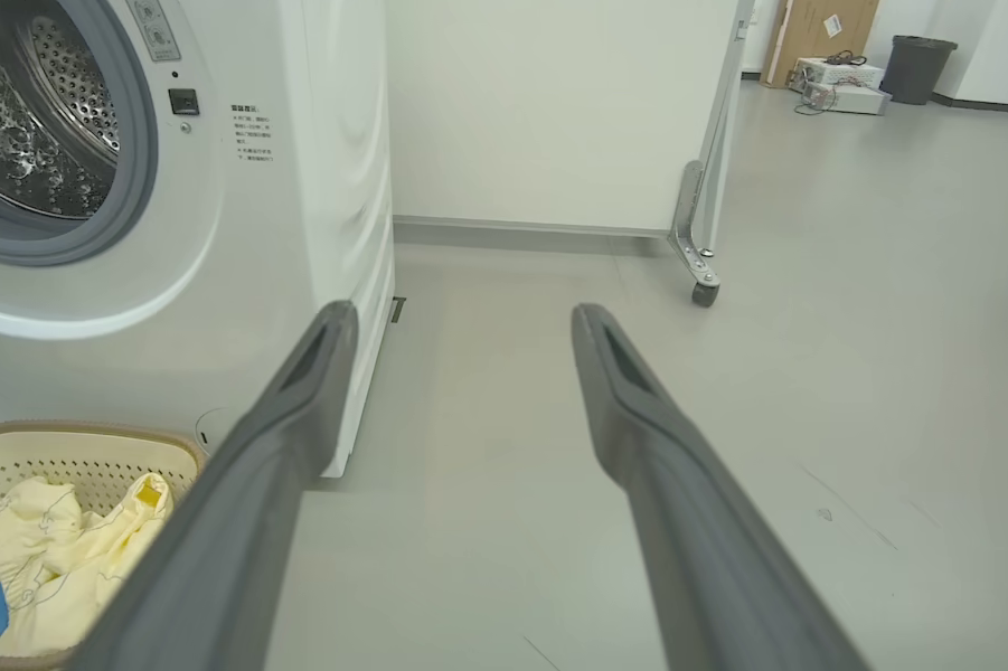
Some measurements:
Q: Before the grasp: does the dark bin @ <915, 67> fit within a 1 foot grip aperture? Yes or no?
A: yes
Q: Camera-to-cardboard box @ <828, 0> range (feet)? Number only.
A: 8.3
Q: If I'm looking through this camera, how far away is the dark bin @ <915, 67> (feet)? Number only.
A: 7.9
